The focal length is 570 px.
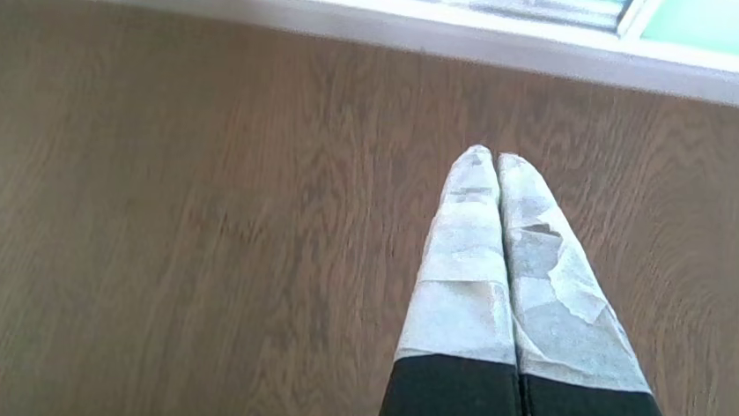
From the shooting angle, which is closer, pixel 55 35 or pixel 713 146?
pixel 713 146

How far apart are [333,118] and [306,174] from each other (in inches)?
3.21

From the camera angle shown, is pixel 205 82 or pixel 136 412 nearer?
pixel 136 412

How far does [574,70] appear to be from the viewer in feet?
2.363

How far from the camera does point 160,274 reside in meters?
0.709

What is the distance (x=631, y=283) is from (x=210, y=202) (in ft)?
1.737

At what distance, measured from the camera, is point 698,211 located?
68.2 cm

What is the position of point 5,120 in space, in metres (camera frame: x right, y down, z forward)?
(-0.456, -0.111, 0.771)

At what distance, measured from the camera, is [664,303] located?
2.161ft

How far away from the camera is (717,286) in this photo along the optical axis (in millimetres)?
659

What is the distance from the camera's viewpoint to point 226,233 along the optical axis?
715 millimetres

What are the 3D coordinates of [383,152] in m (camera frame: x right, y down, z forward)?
(0.020, -0.071, 0.727)

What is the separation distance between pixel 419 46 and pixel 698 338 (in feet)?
1.681

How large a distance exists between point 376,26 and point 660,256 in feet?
1.528

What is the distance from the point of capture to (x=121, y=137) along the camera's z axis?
0.756 m

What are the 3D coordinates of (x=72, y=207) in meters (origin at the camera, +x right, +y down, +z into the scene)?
(-0.358, -0.001, 0.737)

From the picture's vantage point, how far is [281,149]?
0.737 meters

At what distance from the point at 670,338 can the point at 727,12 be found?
38.1 cm

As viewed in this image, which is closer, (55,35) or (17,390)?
(17,390)

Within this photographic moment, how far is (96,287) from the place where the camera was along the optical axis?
71.0 centimetres

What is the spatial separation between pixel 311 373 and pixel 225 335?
0.359 ft
